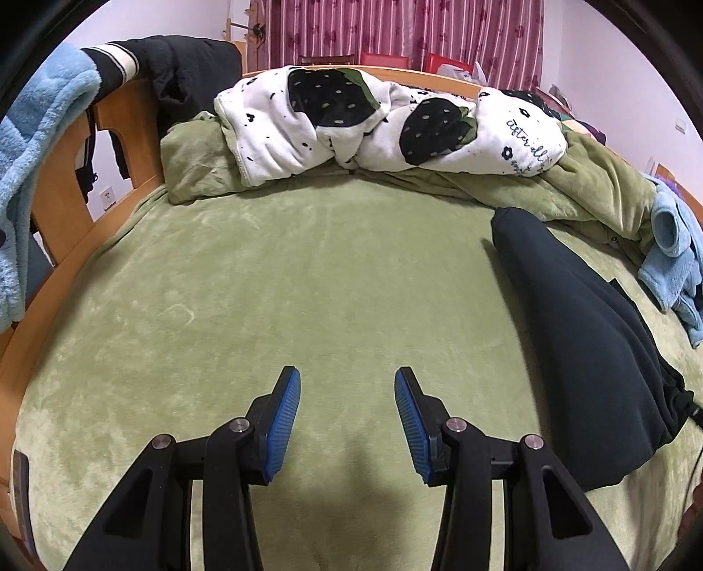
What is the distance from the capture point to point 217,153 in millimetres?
411

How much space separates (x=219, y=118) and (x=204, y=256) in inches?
11.85

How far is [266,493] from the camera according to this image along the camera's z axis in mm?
156

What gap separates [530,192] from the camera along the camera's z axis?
0.416 meters

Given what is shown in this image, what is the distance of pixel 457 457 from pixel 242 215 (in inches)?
17.57

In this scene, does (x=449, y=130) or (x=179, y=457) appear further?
(x=449, y=130)

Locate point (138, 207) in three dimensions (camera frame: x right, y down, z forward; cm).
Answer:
(-44.5, -20.7, 41.7)

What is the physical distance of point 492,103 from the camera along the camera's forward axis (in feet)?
1.137

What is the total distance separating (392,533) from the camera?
0.138m

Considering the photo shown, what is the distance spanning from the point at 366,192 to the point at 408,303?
0.911 feet

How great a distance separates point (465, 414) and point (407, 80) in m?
0.880

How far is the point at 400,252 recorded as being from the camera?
34.8 centimetres

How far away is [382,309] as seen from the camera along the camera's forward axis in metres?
0.281

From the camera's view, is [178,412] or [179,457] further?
[178,412]

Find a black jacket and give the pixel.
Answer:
(189,75)

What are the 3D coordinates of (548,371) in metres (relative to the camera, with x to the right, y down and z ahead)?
(0.195, 0.064, 0.202)

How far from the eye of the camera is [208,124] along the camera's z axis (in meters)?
0.375

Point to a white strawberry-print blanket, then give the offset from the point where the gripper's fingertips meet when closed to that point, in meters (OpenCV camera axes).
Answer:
(351,123), offset (0.007, -0.343, 0.252)

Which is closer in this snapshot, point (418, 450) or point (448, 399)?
point (418, 450)
